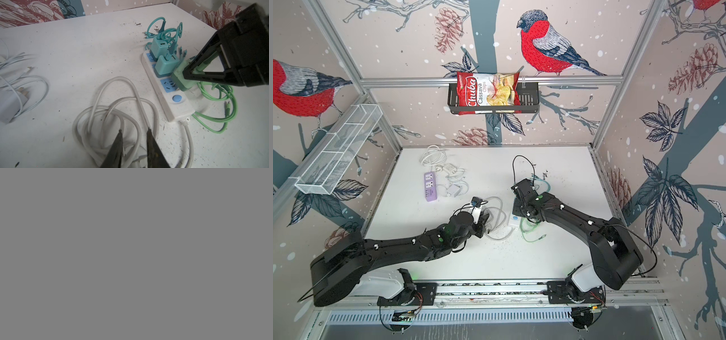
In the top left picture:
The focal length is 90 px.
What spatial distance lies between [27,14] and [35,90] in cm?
34.1

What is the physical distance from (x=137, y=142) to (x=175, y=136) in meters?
0.081

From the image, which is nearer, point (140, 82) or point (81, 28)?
point (140, 82)

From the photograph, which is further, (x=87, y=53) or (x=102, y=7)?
(x=102, y=7)

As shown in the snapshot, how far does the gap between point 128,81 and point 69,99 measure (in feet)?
0.450

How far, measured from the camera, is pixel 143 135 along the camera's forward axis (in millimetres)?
182

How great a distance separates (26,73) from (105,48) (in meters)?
0.205

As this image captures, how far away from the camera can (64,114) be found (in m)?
0.190

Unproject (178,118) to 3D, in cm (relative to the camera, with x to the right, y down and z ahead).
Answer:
(8.9, 6.9, 18.7)

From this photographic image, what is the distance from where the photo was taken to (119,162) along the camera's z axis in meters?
0.078

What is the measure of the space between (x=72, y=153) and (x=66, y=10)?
1.640 feet

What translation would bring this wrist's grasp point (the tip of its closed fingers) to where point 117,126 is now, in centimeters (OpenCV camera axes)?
(-3.2, 3.1, 9.3)

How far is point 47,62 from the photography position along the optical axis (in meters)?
0.257

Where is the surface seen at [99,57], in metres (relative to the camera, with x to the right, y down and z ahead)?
(-0.104, -0.070, 0.285)

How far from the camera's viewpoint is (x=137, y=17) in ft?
1.467

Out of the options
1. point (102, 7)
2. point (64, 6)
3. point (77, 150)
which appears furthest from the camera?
point (102, 7)

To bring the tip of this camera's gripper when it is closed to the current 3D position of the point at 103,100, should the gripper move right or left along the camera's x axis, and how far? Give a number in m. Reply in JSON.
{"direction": "left", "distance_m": 0.068}

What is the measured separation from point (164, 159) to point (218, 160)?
19.6 centimetres

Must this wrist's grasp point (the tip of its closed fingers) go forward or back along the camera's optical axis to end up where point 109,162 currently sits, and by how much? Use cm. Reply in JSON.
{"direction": "back", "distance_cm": 3.4}

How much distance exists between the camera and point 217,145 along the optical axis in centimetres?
18.6

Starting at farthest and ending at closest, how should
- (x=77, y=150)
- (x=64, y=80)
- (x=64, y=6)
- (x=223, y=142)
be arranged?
(x=64, y=6)
(x=64, y=80)
(x=223, y=142)
(x=77, y=150)

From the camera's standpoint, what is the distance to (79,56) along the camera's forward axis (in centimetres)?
27.9

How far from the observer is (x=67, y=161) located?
15.2 centimetres

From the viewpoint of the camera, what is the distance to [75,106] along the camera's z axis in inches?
7.90

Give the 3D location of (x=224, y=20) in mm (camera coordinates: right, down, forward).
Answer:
(451, -290, 471)

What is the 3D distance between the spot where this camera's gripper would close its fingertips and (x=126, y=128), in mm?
100

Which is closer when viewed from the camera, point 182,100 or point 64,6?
point 182,100
